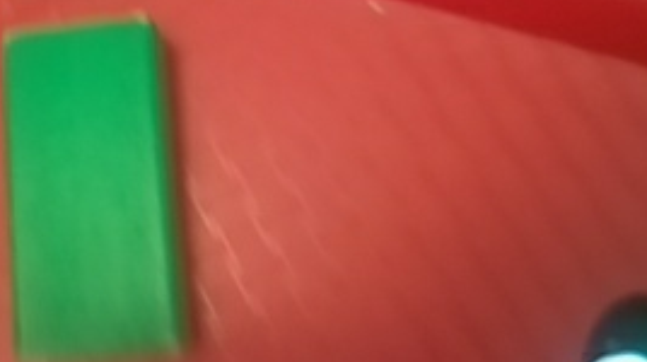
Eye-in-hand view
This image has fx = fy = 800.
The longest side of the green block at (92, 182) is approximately 6.0 cm.
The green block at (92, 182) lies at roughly 14.3 cm from the camera.
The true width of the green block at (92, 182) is 2.9 cm.
